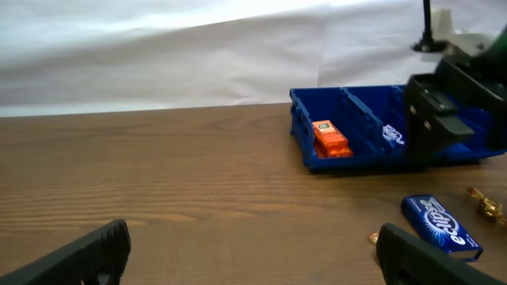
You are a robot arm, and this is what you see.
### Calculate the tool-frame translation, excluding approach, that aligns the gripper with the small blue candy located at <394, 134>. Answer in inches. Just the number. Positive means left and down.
[-8.9, 4.3]

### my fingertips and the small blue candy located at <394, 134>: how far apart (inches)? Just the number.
16.7

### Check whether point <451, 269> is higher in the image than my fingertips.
no

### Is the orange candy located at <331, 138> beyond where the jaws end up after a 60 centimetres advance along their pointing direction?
no

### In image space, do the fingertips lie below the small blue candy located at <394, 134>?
yes

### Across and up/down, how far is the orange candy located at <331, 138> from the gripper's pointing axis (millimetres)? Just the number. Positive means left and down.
[-110, 97]

